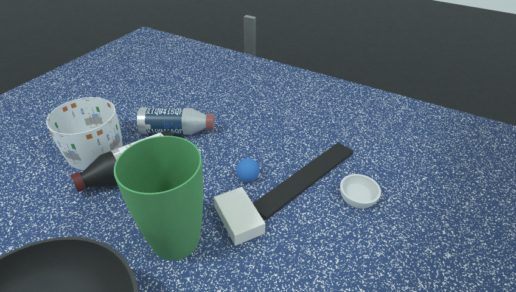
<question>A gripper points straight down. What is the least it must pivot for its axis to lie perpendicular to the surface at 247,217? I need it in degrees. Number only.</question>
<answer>0</answer>
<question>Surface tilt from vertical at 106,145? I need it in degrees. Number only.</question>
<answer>3</answer>
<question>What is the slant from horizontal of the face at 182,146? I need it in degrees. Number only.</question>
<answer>89</answer>
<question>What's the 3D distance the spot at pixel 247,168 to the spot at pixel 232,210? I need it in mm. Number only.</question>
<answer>82</answer>
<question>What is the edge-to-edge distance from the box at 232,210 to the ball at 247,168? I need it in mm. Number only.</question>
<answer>23</answer>
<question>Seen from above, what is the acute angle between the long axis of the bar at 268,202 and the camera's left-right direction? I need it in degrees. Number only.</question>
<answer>44</answer>
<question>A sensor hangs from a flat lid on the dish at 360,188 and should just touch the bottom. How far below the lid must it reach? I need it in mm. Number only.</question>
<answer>16</answer>
